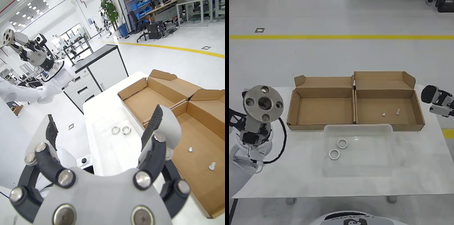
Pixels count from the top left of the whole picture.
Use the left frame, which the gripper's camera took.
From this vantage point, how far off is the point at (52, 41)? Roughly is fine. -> ~4.8 meters
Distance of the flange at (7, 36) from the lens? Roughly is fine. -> ~0.3 meters
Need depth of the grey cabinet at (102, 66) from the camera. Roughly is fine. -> ~1.0 meters
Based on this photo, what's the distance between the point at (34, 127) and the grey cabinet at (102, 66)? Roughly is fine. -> ~2.4 meters
